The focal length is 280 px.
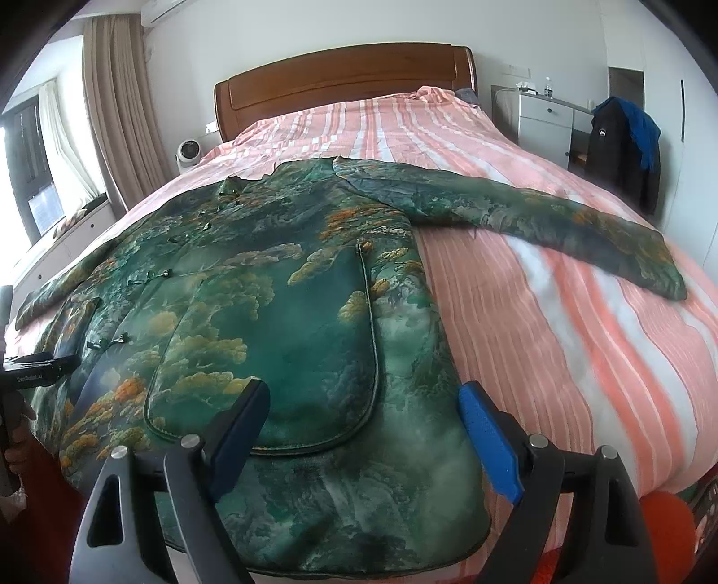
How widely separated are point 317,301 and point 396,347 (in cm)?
5.7

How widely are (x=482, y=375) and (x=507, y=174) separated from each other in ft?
1.417

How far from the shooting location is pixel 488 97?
1371 millimetres

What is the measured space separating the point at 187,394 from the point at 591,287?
30.4cm

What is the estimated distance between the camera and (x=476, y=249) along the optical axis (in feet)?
0.765

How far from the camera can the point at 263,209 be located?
0.313 meters

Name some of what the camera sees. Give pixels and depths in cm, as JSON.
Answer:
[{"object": "striped bed", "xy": [561, 315], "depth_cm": 16.5}, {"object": "printed jacket", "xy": [278, 279], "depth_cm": 18.2}]

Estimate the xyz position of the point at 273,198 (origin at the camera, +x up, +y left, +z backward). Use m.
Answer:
(0.147, 0.121, -0.340)

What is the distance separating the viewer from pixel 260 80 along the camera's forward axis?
1.332m

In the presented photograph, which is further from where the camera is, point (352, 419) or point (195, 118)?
point (195, 118)

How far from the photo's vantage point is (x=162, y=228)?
1.218 feet

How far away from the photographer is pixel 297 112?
4.419 ft

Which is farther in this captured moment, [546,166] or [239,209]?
[546,166]

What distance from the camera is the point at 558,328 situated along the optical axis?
157mm

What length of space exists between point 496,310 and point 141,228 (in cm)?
57.5

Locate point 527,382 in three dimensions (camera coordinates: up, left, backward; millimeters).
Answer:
(-42, -93, -133)

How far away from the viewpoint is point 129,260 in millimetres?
299

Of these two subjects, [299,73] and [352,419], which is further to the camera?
[299,73]
